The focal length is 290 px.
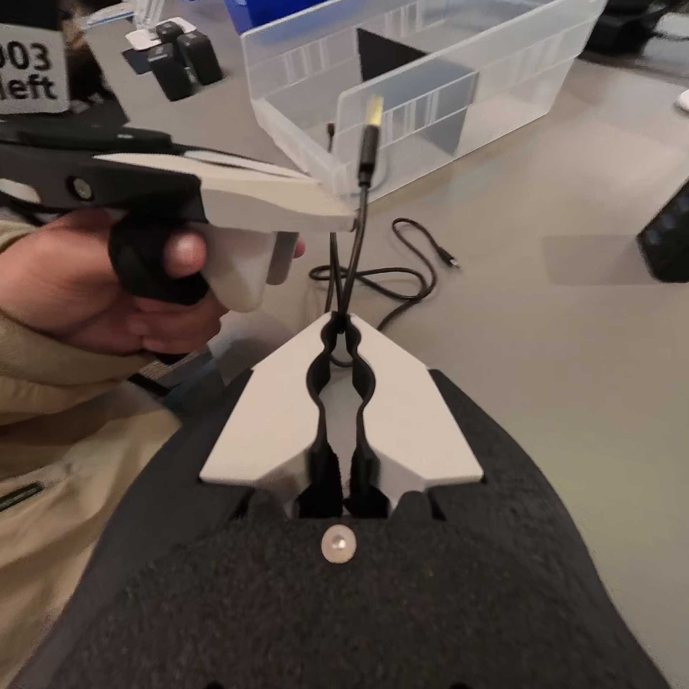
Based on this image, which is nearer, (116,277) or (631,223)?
(116,277)

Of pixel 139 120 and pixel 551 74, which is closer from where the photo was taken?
pixel 551 74

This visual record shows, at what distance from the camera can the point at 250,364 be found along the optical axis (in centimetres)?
22.6

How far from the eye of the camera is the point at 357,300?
9.58 inches

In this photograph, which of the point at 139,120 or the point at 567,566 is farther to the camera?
the point at 139,120

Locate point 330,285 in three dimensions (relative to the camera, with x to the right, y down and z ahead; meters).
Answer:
(-0.012, -0.051, 0.248)

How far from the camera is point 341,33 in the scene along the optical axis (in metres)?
0.332

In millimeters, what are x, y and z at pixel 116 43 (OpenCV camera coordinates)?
(-671, -883, 849)

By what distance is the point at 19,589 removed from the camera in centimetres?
15.0

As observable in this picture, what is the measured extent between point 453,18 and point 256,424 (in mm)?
552

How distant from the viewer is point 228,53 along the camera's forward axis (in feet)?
2.118

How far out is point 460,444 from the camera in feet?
0.233

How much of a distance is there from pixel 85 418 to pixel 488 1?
585mm

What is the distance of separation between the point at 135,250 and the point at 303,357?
0.079 metres

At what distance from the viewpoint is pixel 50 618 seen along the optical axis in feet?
0.492

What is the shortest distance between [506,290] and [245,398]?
21.9 cm

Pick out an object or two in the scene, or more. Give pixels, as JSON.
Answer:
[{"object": "cable", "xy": [410, 276]}, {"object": "clear plastic bin", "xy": [522, 74]}]

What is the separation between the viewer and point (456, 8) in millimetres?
362
